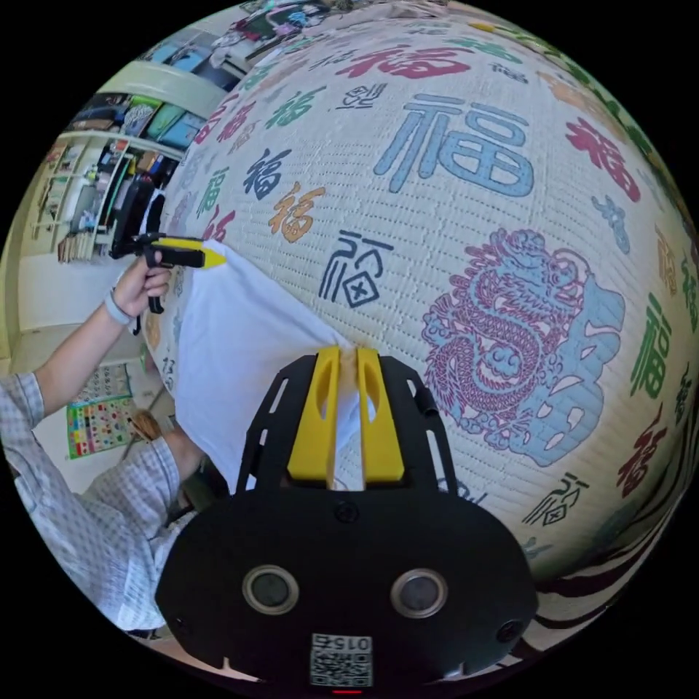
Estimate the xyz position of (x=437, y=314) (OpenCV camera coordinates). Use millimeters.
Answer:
(60, -27, 132)

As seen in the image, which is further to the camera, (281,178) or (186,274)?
(186,274)

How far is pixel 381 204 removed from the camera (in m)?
0.137

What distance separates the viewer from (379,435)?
2.79 inches

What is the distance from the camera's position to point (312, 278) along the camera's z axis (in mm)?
170

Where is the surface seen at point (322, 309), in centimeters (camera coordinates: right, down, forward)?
(-2.4, -3.7, 17.1)

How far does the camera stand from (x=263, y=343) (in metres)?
0.202

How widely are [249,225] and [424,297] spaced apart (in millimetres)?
216

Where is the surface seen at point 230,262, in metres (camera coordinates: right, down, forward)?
(-0.149, -0.111, 0.213)

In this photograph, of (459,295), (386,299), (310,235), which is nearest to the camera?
(459,295)

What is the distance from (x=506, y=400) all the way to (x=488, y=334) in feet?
0.164

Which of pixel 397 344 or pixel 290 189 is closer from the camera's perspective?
pixel 397 344

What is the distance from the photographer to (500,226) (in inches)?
4.16

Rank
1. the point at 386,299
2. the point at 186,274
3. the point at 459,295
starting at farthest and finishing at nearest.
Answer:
the point at 186,274 → the point at 386,299 → the point at 459,295

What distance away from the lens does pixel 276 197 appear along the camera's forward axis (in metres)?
0.178

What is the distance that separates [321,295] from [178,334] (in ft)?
1.167

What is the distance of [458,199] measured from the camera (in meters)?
0.114

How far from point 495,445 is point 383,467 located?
0.409 feet

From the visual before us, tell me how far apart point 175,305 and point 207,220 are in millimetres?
190

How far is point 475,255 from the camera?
116mm

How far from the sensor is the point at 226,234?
220 mm

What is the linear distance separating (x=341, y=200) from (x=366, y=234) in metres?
0.045

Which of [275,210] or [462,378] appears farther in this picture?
[275,210]
